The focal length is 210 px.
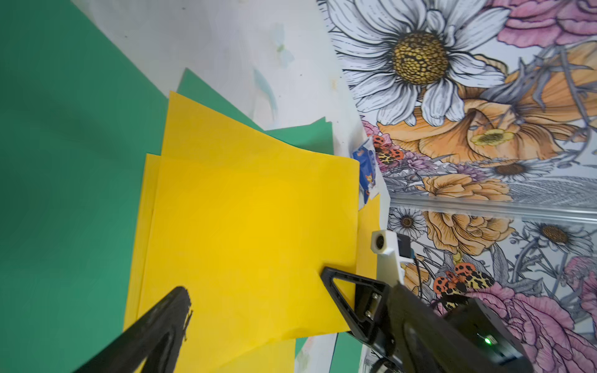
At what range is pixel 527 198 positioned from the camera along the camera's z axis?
0.599 metres

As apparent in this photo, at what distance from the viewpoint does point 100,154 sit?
0.394ft

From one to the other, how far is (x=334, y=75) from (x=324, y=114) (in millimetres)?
78

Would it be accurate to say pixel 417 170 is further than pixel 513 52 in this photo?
Yes

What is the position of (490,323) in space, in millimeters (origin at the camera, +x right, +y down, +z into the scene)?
(217, 147, 229)

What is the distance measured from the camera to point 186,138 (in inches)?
6.32

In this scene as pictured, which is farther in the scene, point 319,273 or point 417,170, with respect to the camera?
point 417,170

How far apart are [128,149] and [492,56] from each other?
0.469 meters

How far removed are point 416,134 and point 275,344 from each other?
496 millimetres

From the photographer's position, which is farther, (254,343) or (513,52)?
(513,52)

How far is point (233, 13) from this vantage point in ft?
0.633

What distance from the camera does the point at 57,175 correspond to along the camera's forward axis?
0.351 ft

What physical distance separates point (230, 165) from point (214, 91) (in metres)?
0.061

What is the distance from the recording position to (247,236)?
207mm

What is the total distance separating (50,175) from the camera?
10.5 centimetres

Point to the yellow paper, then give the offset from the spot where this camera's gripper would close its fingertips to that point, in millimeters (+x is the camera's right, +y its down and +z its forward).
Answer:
(252, 226), offset (-40, -7, 117)

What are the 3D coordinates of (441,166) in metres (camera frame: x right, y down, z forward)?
(0.415, -0.038, 0.581)

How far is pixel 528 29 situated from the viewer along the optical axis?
10.80 inches
